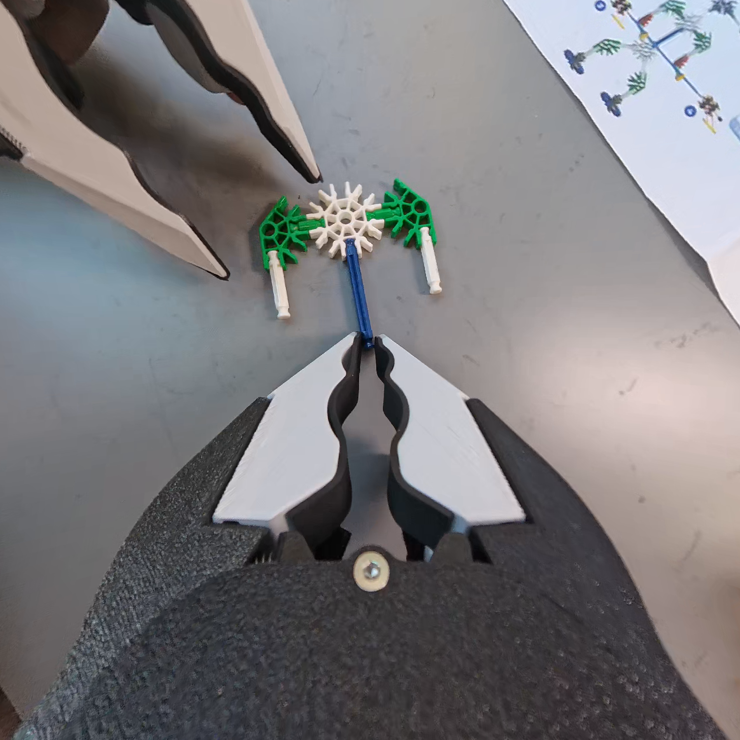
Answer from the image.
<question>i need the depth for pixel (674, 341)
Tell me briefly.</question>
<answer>That's 16.2 centimetres.</answer>
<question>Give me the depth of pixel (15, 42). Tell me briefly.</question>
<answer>8.5 centimetres from the camera.</answer>
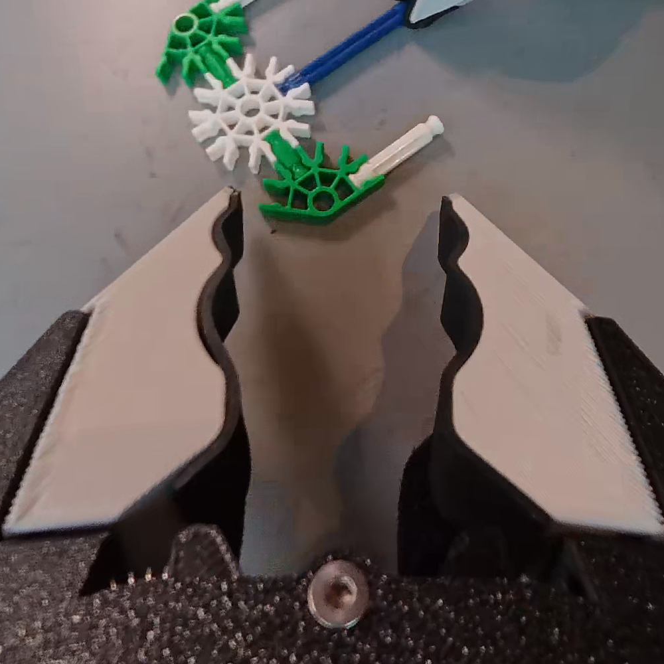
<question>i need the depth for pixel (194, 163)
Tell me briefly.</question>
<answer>That's 16.1 centimetres.</answer>
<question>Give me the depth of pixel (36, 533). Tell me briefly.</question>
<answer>6.6 centimetres from the camera.</answer>
